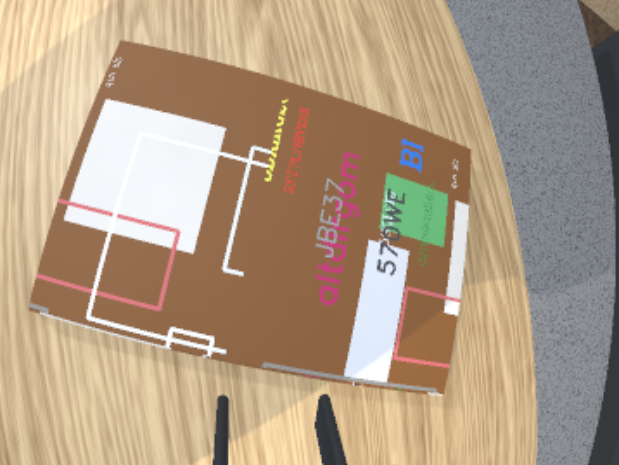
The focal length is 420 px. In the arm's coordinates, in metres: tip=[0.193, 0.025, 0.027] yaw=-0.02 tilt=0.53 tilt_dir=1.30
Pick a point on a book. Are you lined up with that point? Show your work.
Book: pixel (260, 225)
Spot straight below the gripper: (238, 377)
Error right in the picture ≈ 0.008 m
Error up in the picture ≈ 0.068 m
Picture right, in the arm's axes = (cos(yaw), sin(yaw)) = (cos(-0.02), sin(-0.02)) = (1.000, -0.020)
Picture up, in the arm's axes = (-sin(yaw), cos(yaw)) = (0.020, 1.000)
Move = error right * picture right + error up * picture up = 0.008 * (1.000, -0.020) + 0.068 * (0.020, 1.000) = (0.009, 0.068) m
Target = tip + move = (0.193, 0.025) + (0.009, 0.068) = (0.202, 0.093) m
Distance to move = sqrt(0.009^2 + 0.068^2) = 0.069 m
Lined up (within 0.02 m)? 0.069 >= 0.02, so no
